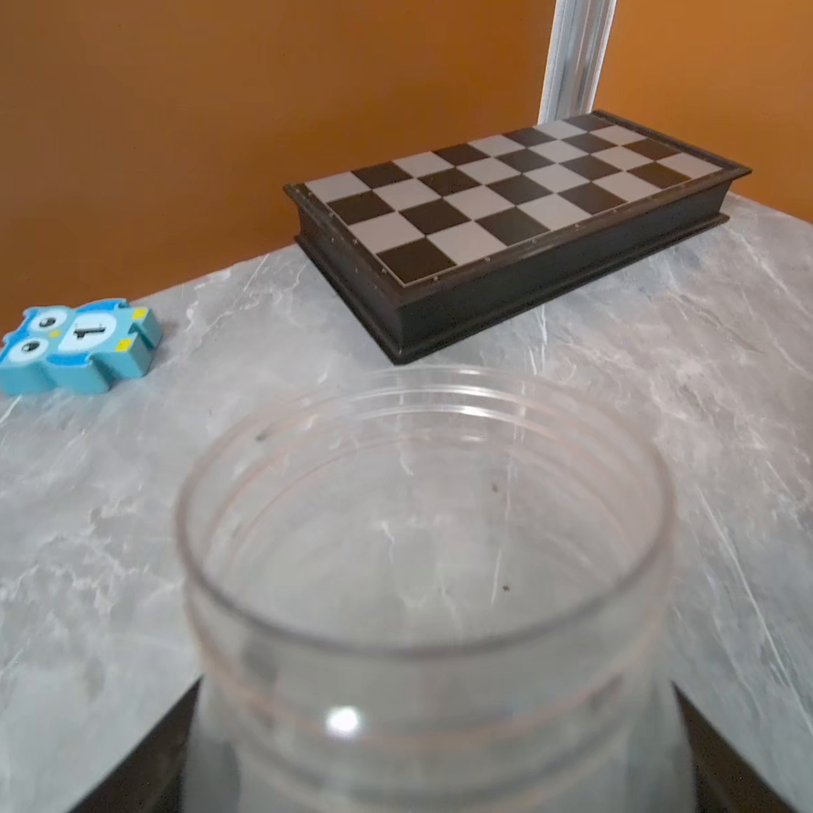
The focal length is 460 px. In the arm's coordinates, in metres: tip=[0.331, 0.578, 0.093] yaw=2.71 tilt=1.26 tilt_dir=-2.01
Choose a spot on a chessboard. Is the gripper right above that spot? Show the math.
Chessboard: pixel (445, 238)
Spot straight below the gripper: (434, 740)
Gap right in the picture ~ 0.005 m
Gap up in the picture ~ 0.227 m
Picture right, in the arm's axes = (cos(yaw), sin(yaw)) = (cos(2.71), sin(2.71)) = (-0.908, 0.418)
Picture up, in the arm's axes = (-sin(yaw), cos(yaw)) = (-0.418, -0.908)
Move = gap right * picture right + gap up * picture up = 0.005 * (-0.908, 0.418) + 0.227 * (-0.418, -0.908) = (-0.099, -0.204) m
Target = tip + move = (0.331, 0.578) + (-0.099, -0.204) = (0.232, 0.374) m
Length of the move = sqrt((-0.099)**2 + (-0.204)**2) = 0.227 m
Lined up (within 0.02 m)? 0.227 >= 0.02, so no
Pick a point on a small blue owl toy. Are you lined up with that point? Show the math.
Small blue owl toy: pixel (70, 348)
Spot straight below the gripper: (434, 740)
Gap right in the picture ~ -0.189 m
Gap up in the picture ~ 0.151 m
Picture right, in the arm's axes = (cos(yaw), sin(yaw)) = (cos(2.71), sin(2.71)) = (-0.908, 0.418)
Picture up, in the arm's axes = (-sin(yaw), cos(yaw)) = (-0.418, -0.908)
Move = gap right * picture right + gap up * picture up = -0.189 * (-0.908, 0.418) + 0.151 * (-0.418, -0.908) = (0.108, -0.216) m
Target = tip + move = (0.331, 0.578) + (0.108, -0.216) = (0.439, 0.362) m
Length of the move = sqrt(0.108**2 + (-0.216)**2) = 0.241 m
Lined up (within 0.02 m)? 0.241 >= 0.02, so no
